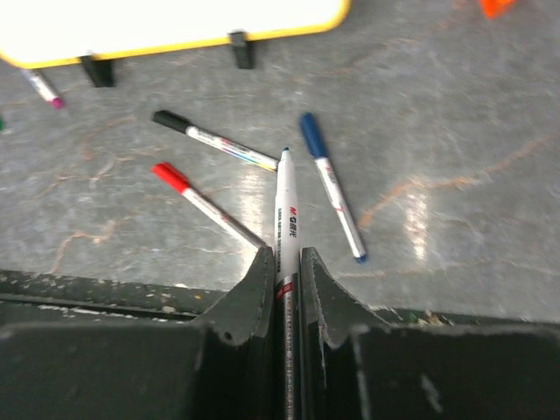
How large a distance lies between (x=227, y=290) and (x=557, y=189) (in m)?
0.307

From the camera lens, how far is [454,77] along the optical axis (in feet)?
1.002

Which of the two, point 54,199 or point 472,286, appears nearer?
point 472,286

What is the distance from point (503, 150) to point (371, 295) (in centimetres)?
16.7

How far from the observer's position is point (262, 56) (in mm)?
346

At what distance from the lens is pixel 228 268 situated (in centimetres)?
37.9

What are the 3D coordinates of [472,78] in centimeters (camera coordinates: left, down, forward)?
(-15.7, -10.8, 30.2)

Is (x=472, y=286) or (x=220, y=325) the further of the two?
(x=472, y=286)

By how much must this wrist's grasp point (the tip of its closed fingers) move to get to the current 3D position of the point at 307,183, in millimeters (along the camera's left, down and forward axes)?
(-21, -42, 198)

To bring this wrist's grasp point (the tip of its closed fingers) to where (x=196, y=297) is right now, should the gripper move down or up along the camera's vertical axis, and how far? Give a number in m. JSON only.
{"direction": "down", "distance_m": 0.075}

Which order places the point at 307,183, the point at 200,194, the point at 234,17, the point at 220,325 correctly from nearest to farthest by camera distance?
the point at 220,325, the point at 234,17, the point at 307,183, the point at 200,194

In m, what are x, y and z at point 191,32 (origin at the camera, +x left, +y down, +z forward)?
(0.076, -0.152, 0.327)

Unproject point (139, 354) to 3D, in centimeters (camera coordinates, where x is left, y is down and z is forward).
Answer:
(1.2, 1.3, 3.3)

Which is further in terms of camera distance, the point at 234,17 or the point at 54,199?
the point at 54,199

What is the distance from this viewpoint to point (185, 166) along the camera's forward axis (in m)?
0.379

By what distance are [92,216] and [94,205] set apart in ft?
0.043

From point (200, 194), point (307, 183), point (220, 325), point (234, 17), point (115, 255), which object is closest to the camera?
point (220, 325)

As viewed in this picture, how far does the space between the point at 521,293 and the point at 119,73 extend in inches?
16.88

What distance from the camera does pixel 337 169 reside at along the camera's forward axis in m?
0.339

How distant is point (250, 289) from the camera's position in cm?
10.0

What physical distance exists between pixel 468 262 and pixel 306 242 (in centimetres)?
14.3

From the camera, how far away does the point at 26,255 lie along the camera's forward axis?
44.5 centimetres

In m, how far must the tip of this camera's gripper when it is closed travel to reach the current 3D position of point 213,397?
0.109

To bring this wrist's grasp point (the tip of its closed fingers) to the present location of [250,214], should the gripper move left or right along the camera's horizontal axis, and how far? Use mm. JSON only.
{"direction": "left", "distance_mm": 33}

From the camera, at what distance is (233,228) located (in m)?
0.364

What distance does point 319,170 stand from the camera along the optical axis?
339 mm

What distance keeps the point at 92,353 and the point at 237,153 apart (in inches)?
12.88
